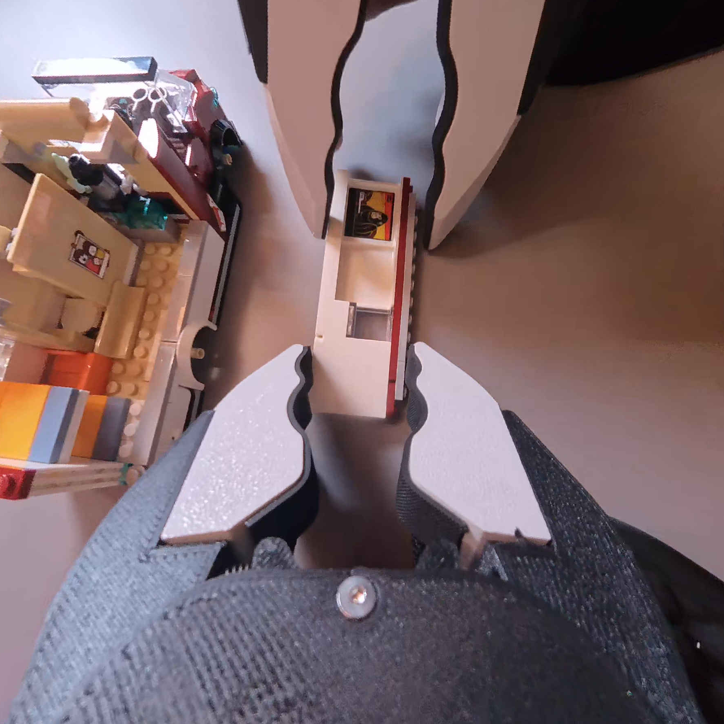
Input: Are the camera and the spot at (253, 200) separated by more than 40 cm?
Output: nope
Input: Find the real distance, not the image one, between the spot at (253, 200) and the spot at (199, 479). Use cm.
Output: 16
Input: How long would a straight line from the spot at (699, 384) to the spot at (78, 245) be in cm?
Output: 25
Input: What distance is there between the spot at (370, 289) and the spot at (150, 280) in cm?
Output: 10
